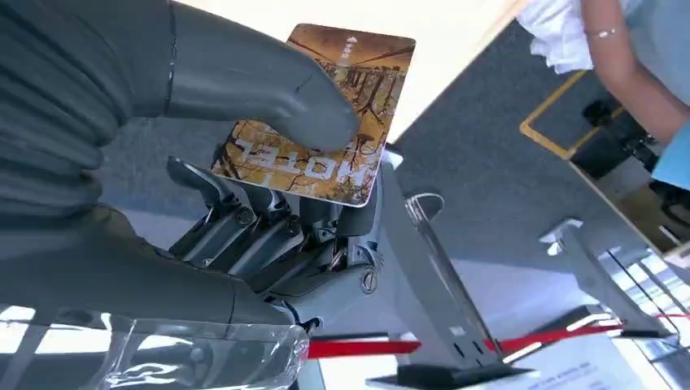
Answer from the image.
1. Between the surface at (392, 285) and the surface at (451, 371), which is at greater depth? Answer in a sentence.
The more distant is the surface at (392, 285).
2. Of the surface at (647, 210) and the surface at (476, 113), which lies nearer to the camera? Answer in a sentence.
The surface at (476, 113) is closest.
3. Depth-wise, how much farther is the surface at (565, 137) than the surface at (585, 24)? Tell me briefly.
Close to 1.34 m.
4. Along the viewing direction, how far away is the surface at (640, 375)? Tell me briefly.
Around 5.38 m.
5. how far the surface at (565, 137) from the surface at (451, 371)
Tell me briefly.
Around 1.62 m, point to point.
